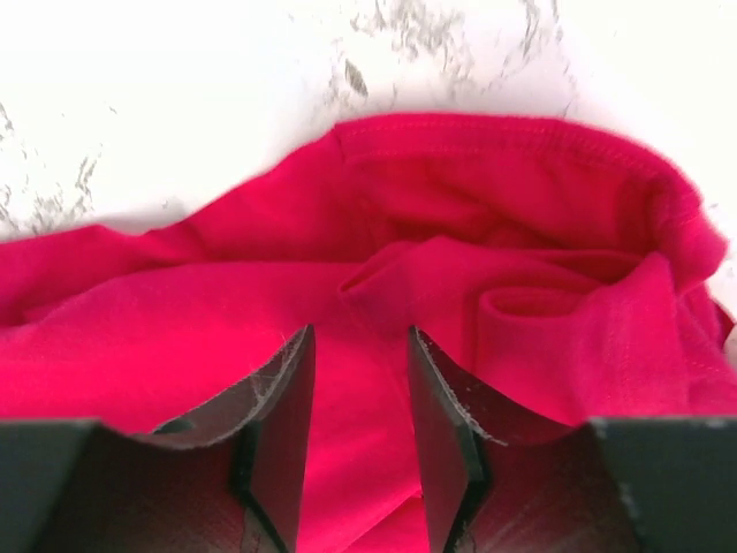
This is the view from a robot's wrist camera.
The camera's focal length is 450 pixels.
Operator: What margin of depth does the spot at pixel (537, 340) have over the spot at pixel (227, 415) (metres)? Answer in a sentence.
Robot: The spot at pixel (537, 340) is 0.054 meters farther back.
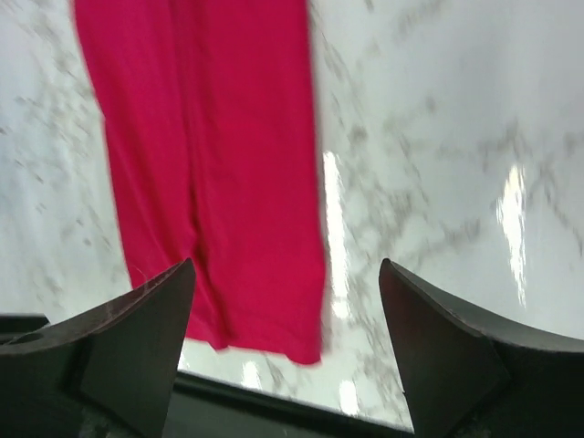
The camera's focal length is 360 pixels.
Operator: What margin of depth does the spot at pixel (315, 188) have over the spot at pixel (149, 358) (metres)? Answer in a sentence.
Robot: The spot at pixel (315, 188) is 0.166 meters farther back.
